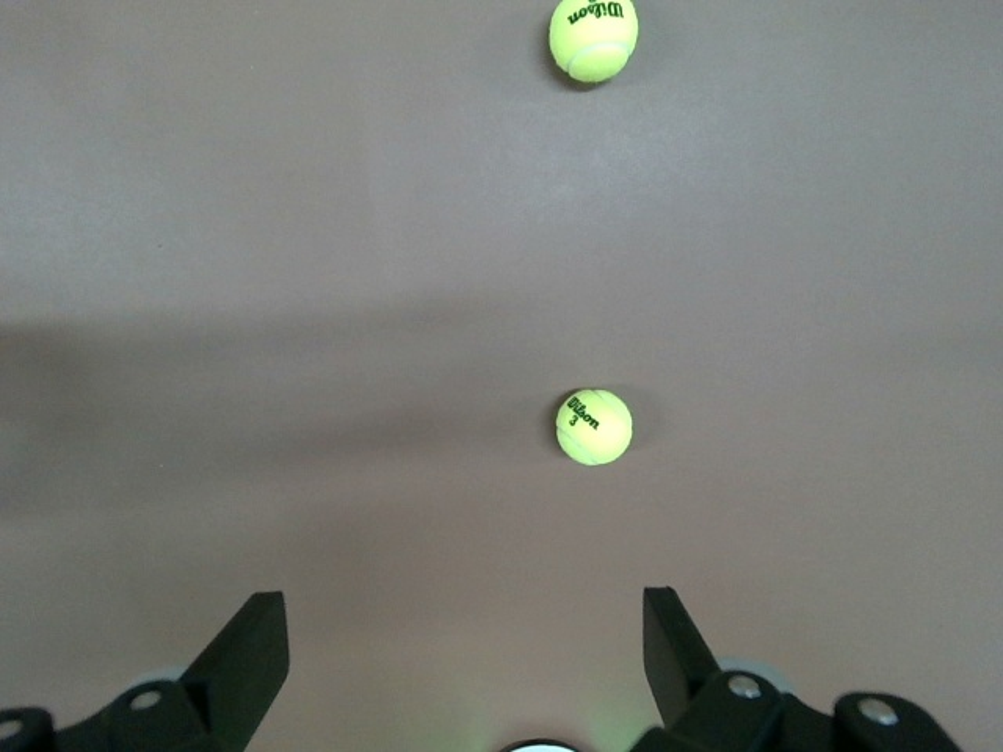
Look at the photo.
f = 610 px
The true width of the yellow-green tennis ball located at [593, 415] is 6.4 cm.
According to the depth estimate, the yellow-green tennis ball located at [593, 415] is 52.4 cm from the camera.
